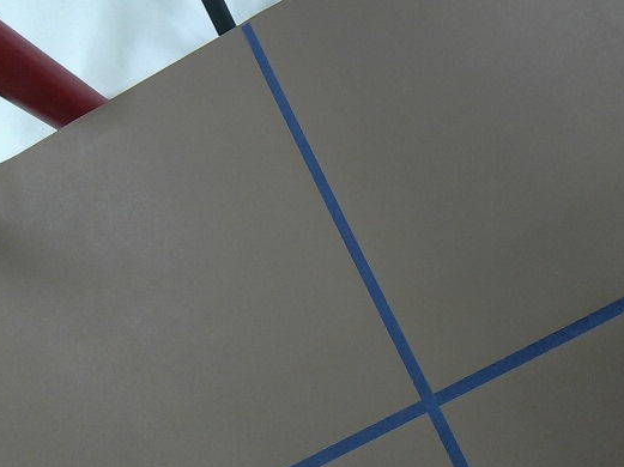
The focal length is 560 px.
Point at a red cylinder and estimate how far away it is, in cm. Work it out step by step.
Pixel: (19, 71)
Edge pixels: (10, 100), (45, 54)
Size in pixels = √((45 − 10)² + (100 − 54)²) = 58 px
Physical size ≈ 5.8 cm
Depth = focal length × physical size / size in pixels = 560 × 5.8 / 58 = 56.0 cm
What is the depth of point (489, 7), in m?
0.495
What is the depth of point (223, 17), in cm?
62.0
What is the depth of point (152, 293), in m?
0.492
